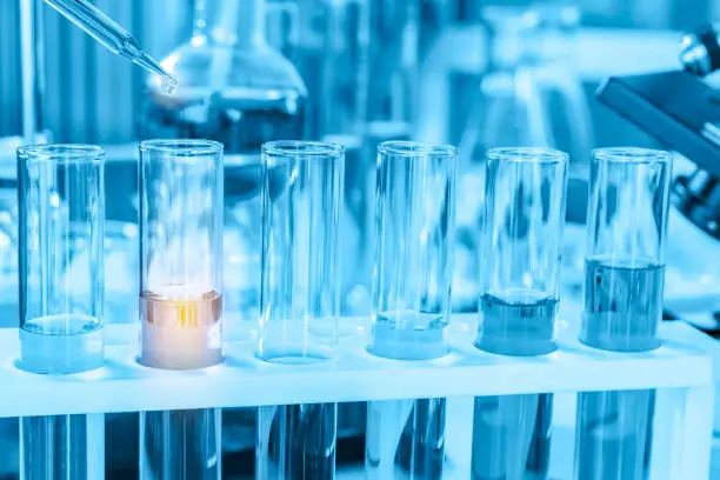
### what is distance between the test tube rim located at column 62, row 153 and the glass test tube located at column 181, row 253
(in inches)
1.2

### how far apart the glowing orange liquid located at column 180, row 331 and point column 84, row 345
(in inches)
0.7

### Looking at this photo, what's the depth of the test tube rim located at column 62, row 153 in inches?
13.1

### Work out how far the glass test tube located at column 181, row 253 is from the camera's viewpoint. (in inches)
13.4

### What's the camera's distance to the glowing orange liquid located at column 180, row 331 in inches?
13.2

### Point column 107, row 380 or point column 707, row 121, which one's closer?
point column 107, row 380

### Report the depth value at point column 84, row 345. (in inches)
13.1

